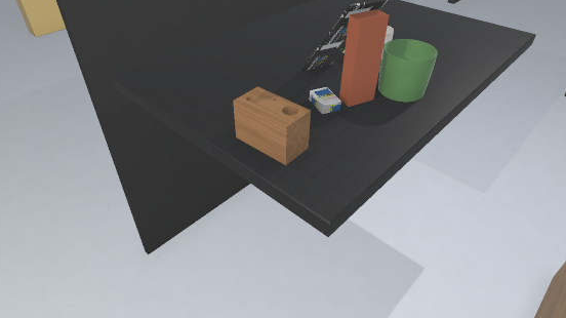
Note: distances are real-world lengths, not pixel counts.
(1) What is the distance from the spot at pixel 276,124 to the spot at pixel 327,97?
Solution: about 18.1 cm
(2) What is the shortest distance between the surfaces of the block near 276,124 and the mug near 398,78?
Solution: about 21.6 cm
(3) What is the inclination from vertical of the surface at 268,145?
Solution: about 0°
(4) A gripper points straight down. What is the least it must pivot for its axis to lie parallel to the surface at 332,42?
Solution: about 39°
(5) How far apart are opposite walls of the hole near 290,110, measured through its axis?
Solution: about 2.5 cm
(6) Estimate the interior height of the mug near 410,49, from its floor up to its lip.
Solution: about 8.2 cm
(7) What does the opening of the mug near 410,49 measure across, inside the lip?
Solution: about 9.0 cm
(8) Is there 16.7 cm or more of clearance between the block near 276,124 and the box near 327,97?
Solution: no
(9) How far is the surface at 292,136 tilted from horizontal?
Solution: about 90°
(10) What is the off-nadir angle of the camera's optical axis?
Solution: about 50°
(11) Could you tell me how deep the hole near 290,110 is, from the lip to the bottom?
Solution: about 0.8 cm
